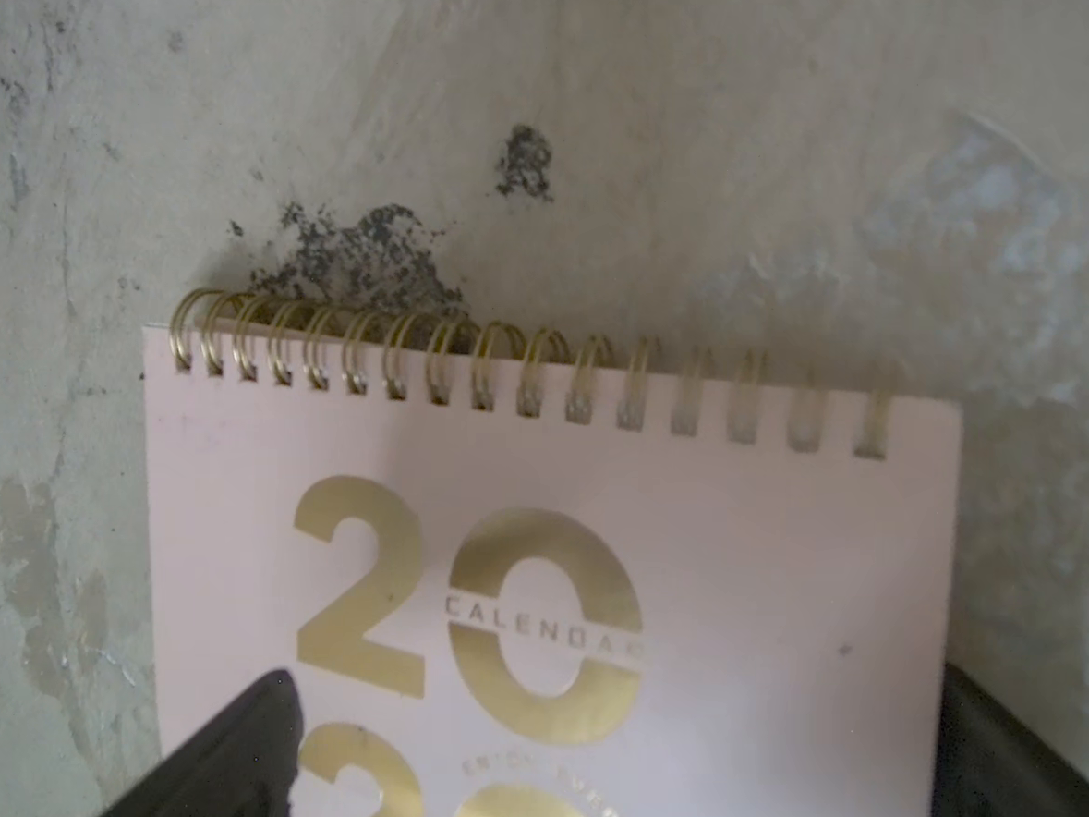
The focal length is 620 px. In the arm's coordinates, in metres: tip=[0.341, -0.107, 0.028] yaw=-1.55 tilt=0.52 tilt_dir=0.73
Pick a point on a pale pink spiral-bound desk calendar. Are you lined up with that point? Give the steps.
Pale pink spiral-bound desk calendar: at (716, 777)
Going straight down, the gripper lands at: (612, 698)
Offset right in the image ≈ 0.016 m
Offset up in the image ≈ -0.008 m
Image right, in the arm's axes = (cos(yaw), sin(yaw)) = (cos(-1.55), sin(-1.55)) = (0.021, -1.000)
Image up, in the arm's axes = (-sin(yaw), cos(yaw)) = (1.000, 0.021)
Move = offset right · image right + offset up · image up = 0.016 · (0.021, -1.000) + (-0.008) · (1.000, 0.021) = (-0.008, -0.016) m
New position = tip + move = (0.341, -0.107) + (-0.008, -0.016) = (0.333, -0.123) m
Length of the move = √((-0.008)² + (-0.016)²) = 0.018 m
Lined up (within 0.02 m)? 0.018 < 0.02, so yes
